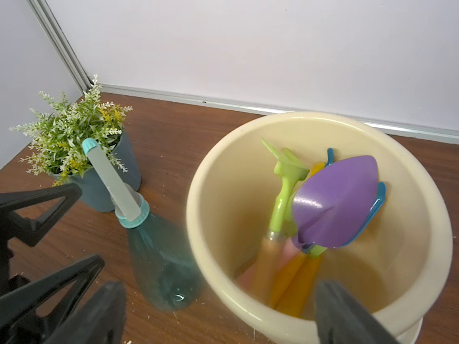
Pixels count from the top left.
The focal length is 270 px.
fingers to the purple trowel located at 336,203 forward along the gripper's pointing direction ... 17cm.
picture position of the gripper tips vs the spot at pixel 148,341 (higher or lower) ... Higher.
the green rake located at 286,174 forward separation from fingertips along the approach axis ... 20cm.
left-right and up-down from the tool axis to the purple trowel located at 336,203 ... 13cm to the right / 10cm down.
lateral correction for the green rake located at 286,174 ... 9cm to the right.
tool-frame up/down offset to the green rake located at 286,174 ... 8cm down.
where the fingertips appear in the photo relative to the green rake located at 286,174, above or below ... Below.
